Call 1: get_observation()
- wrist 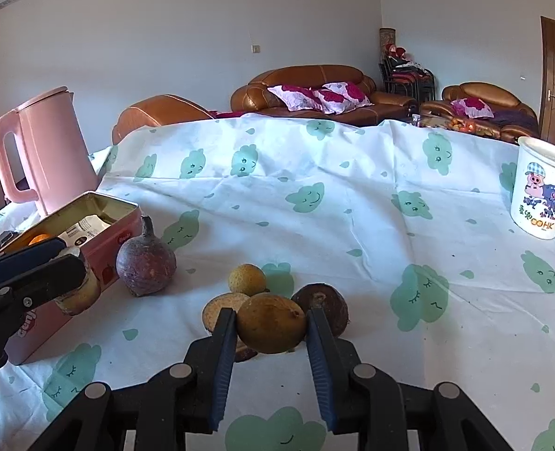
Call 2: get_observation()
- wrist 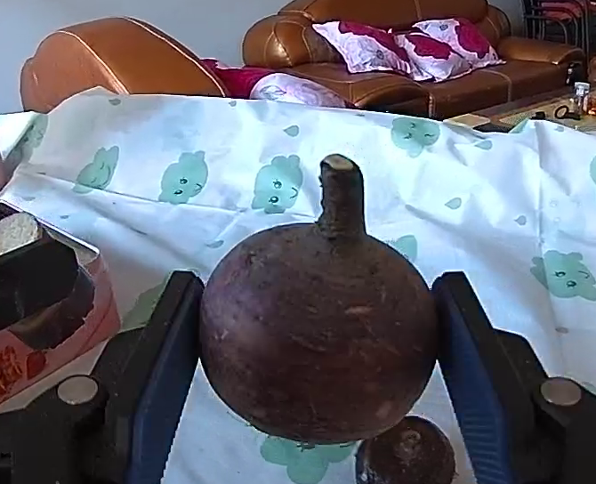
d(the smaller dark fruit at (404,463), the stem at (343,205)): 13.2 centimetres
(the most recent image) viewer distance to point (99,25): 146.7 centimetres
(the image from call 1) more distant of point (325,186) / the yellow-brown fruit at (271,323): point (325,186)
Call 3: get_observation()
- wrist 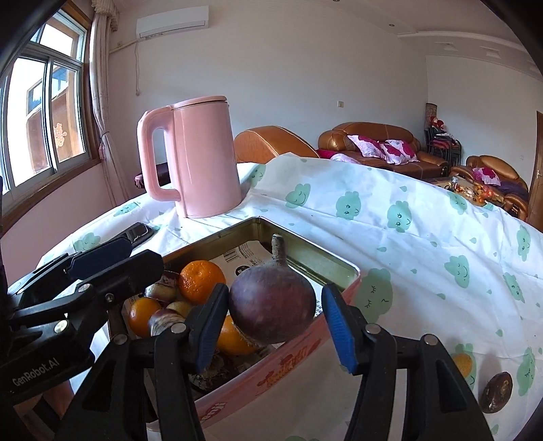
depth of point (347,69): 212.7 centimetres
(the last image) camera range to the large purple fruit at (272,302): 9.3 centimetres
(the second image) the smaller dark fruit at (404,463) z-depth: 19.5 centimetres
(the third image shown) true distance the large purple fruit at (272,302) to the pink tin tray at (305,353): 7.6 centimetres
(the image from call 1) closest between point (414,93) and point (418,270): point (418,270)
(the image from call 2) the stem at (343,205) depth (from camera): 10.6 centimetres
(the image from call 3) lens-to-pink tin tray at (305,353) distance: 13.7 centimetres
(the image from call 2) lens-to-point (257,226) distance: 41.9 centimetres
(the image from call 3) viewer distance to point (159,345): 6.2 centimetres
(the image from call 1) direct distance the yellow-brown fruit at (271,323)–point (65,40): 268.1 centimetres
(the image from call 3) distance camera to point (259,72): 186.7 centimetres
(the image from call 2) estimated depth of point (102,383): 8.5 centimetres
